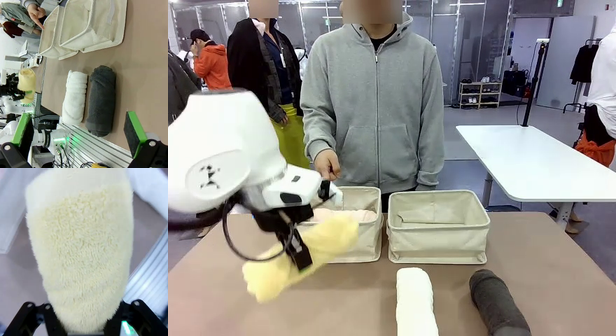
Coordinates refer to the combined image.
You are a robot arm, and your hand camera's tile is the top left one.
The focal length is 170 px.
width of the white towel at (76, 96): 8.2 cm
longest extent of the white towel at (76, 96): 20.9 cm
